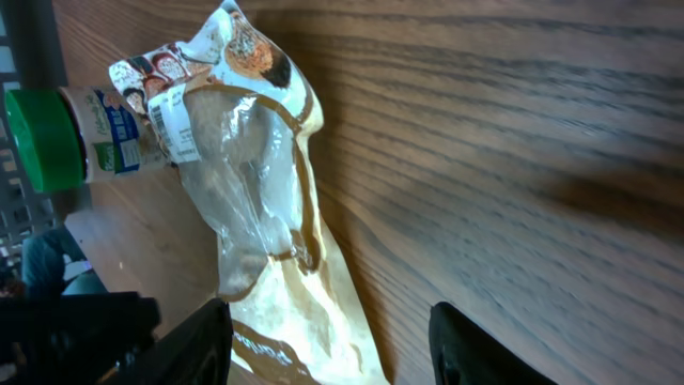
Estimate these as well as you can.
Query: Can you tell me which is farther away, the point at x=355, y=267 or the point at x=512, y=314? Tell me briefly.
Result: The point at x=355, y=267, by depth.
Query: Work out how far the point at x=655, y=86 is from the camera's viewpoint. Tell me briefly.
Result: 8.7 cm from the camera.
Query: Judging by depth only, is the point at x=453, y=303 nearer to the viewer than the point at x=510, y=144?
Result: No
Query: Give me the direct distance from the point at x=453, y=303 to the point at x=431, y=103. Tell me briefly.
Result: Roughly 8.1 cm.
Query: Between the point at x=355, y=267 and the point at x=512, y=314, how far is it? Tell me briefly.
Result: About 7.3 cm.
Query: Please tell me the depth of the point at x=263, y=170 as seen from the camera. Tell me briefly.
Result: Approximately 16.6 cm.
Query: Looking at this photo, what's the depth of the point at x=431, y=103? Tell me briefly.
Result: Looks like 12.7 cm.
